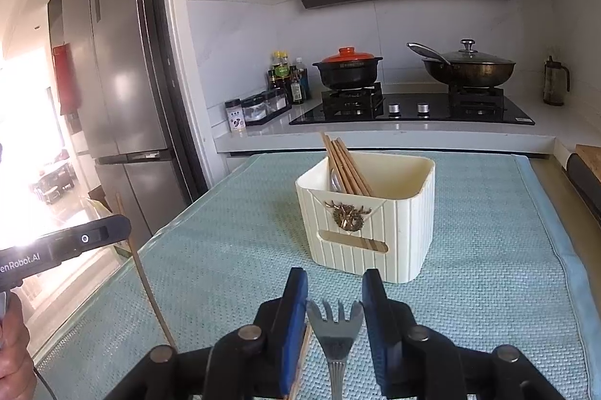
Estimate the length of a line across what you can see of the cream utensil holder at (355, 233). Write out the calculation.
Real span ≈ 17.5 cm
Opposite edges: (360, 274), (367, 152)
Span in the image = √((367 − 360)² + (274 − 152)²) = 122 px
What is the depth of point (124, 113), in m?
0.95
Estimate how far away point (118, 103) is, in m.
0.94
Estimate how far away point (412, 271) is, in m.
0.35
